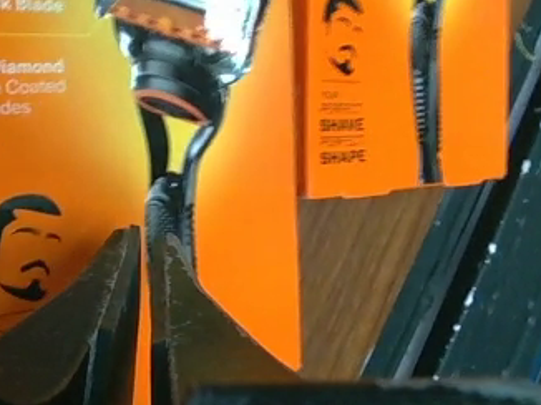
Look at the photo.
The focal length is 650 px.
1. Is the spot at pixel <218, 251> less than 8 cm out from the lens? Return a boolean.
false
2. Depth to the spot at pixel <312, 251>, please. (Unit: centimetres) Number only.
23.5
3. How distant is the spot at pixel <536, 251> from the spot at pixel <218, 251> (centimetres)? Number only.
19.2
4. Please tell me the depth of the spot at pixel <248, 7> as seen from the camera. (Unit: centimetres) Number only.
17.8
